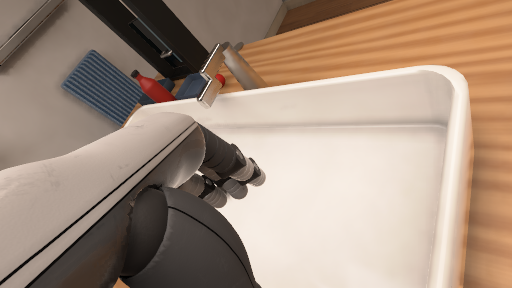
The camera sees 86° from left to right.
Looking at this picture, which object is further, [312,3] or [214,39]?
[312,3]

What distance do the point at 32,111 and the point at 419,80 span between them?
182.6cm

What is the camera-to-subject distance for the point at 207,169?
25.5 centimetres

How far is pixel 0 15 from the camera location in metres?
1.395

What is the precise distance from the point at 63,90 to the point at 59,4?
1.532 feet

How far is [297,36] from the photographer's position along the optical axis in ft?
3.177

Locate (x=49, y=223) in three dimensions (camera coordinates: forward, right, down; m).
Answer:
(0.070, -0.053, 0.020)

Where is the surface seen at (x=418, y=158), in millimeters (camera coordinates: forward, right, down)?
(474, 281, 25)

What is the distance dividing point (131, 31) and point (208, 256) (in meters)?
1.404

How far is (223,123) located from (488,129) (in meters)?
0.621

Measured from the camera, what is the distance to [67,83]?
5.081ft

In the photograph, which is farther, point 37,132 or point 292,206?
point 37,132

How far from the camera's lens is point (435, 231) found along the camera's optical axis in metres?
0.291

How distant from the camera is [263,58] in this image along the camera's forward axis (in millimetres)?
1020

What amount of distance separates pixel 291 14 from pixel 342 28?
97.71 inches

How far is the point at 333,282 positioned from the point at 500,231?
24.6 centimetres

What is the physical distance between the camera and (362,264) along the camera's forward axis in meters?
0.434

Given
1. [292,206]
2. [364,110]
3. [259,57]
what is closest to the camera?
[364,110]

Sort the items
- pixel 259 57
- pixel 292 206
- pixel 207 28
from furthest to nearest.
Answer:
1. pixel 207 28
2. pixel 259 57
3. pixel 292 206

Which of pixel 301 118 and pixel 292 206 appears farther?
pixel 301 118

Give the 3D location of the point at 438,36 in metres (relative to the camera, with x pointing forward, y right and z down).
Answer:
(0.622, 0.414, -0.244)

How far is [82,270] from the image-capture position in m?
0.071

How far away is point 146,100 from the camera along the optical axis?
144.5cm
